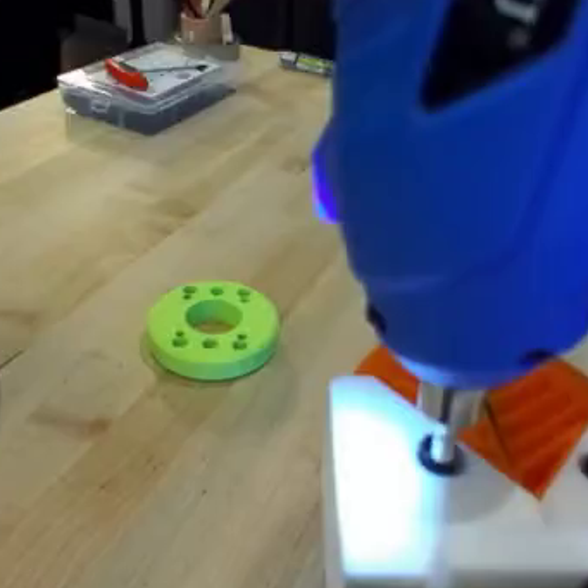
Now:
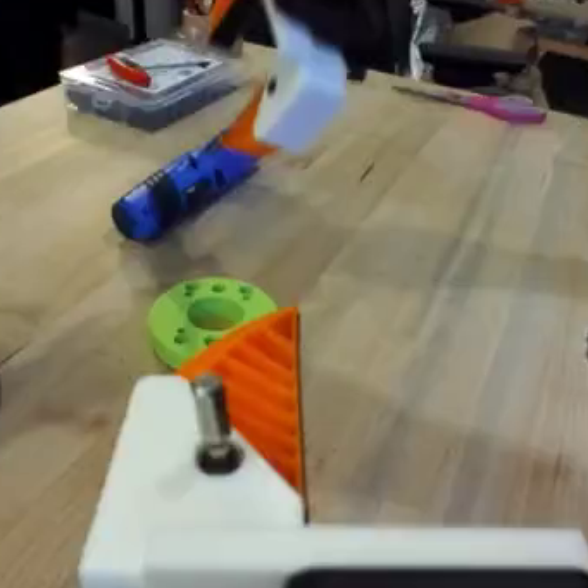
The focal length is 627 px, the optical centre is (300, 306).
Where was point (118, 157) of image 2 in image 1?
[115, 161]
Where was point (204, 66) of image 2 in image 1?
[201, 69]
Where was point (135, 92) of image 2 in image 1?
[132, 95]
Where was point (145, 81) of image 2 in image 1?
[143, 85]
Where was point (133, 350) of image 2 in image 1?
[132, 354]
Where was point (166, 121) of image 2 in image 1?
[163, 125]
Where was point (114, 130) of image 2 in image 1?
[112, 133]
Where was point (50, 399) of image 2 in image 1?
[49, 403]
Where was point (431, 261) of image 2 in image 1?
hidden
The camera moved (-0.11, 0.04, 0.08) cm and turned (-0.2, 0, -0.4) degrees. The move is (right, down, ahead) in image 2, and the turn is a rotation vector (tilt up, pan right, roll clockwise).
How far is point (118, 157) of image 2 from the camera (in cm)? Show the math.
Same point in image 1: (115, 161)
Lens distortion: small
With the camera's turn undone = (115, 161) rotated by (0.2, 0, 0.4) degrees = (116, 157)
Shift in x = 116 - 118 = -2 px, too small to triangulate
Depth by eye: about 64.4 cm
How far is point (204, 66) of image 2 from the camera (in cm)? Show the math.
Same point in image 1: (201, 69)
Lens distortion: small
With the camera's turn undone = (201, 69) rotated by (0.2, 0, 0.4) degrees = (203, 66)
Shift in x = 203 - 204 = -1 px, too small to triangulate
Depth by eye: about 77.5 cm
